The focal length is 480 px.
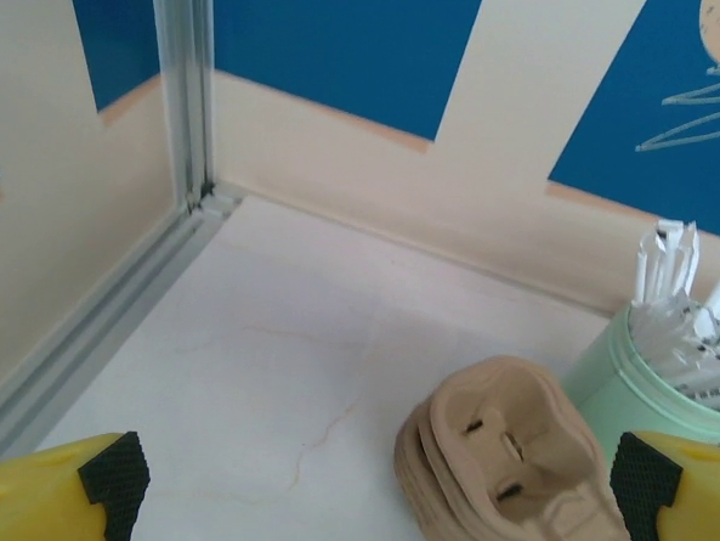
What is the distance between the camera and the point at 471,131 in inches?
19.00

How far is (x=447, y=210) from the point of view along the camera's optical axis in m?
0.551

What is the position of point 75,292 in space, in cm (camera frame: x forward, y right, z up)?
(46.9, -27.8, -2.1)

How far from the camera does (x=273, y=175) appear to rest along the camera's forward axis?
1.921 ft

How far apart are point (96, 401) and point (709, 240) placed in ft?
1.958

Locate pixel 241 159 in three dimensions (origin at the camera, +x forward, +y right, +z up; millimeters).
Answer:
(583, -144, 134)

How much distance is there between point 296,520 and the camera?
0.338 metres

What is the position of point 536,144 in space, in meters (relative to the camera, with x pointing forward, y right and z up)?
(0.473, 0.176, 0.126)

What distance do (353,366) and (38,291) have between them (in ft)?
0.937

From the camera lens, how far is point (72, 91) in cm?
38.0

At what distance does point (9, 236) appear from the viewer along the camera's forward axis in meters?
0.367

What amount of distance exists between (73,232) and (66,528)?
1.413 feet

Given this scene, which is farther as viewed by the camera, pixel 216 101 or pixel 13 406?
pixel 216 101

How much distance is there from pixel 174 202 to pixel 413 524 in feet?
1.474

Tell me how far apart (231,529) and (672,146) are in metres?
0.495

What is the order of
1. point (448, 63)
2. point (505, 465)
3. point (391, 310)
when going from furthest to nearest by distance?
1. point (391, 310)
2. point (448, 63)
3. point (505, 465)

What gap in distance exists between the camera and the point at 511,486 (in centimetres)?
31.5

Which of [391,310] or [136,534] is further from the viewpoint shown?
[391,310]

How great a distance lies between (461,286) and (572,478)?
26.5 cm

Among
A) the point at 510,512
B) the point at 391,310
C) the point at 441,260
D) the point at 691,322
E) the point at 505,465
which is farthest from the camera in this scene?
the point at 441,260

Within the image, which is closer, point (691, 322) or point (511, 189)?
point (691, 322)

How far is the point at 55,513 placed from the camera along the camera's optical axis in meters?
0.071

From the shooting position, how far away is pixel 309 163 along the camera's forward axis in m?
0.560
